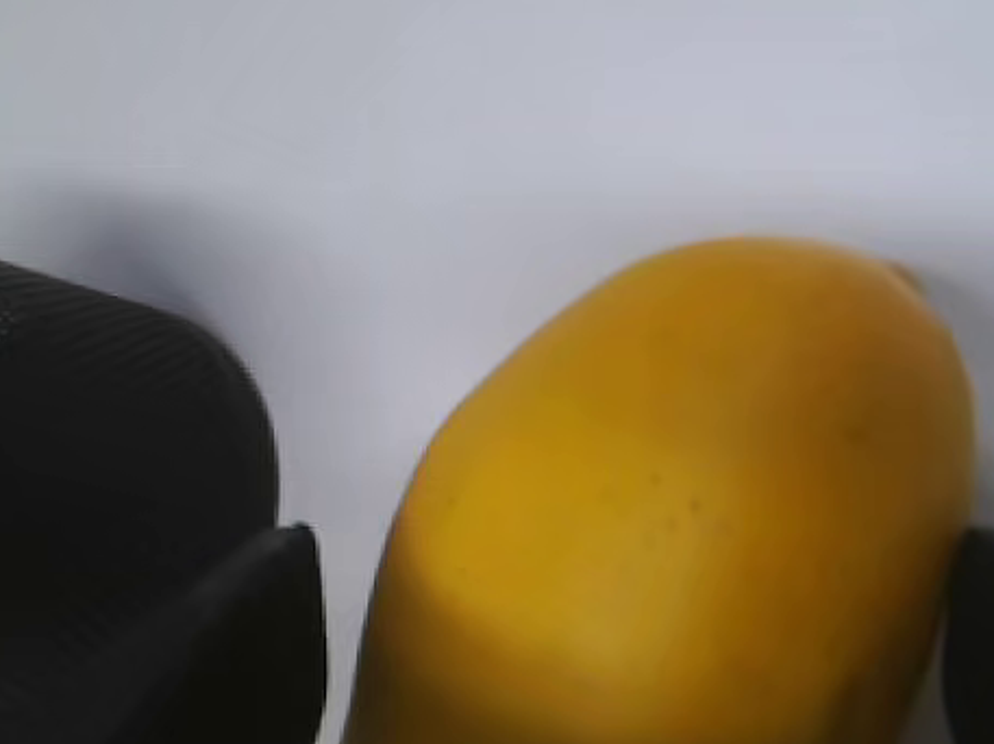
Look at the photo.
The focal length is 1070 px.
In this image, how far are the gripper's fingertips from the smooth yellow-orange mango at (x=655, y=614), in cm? The smooth yellow-orange mango at (x=655, y=614) is 3.0 centimetres away.
